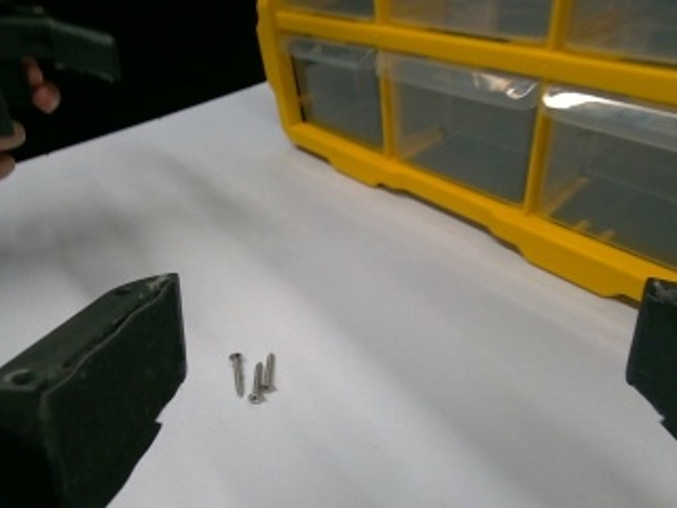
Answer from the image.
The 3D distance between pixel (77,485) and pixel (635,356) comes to 10 centimeters.
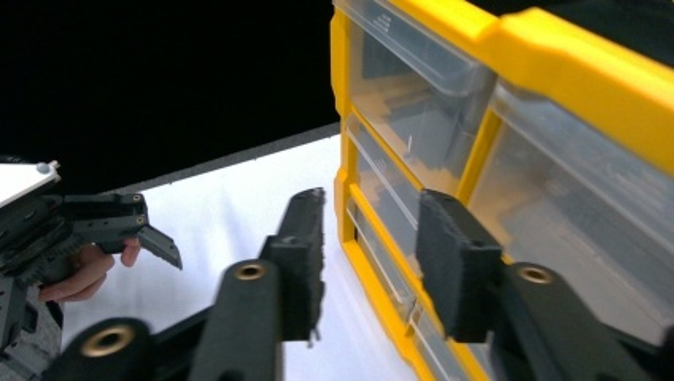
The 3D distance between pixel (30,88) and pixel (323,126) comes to 83 centimeters.
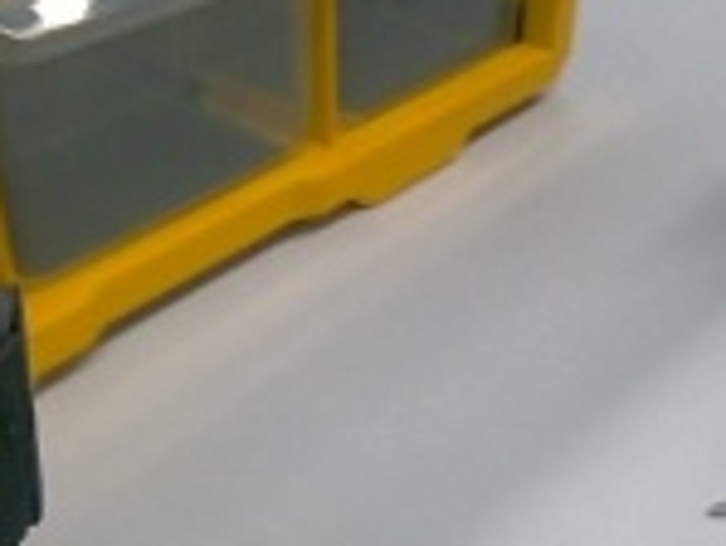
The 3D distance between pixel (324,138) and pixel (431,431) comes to 12 centimeters.
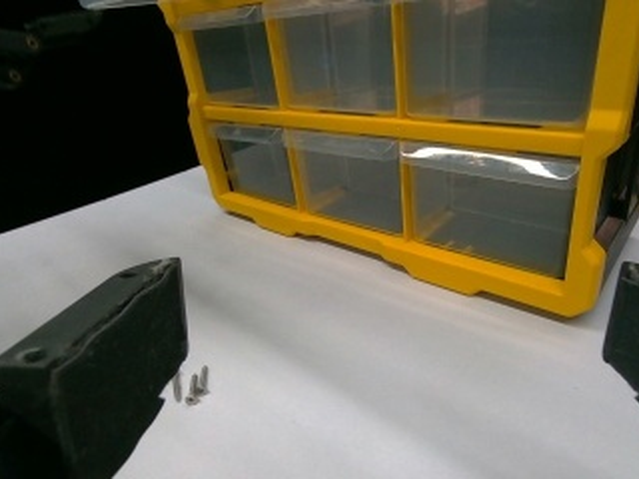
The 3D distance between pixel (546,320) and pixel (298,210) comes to 24 centimeters.
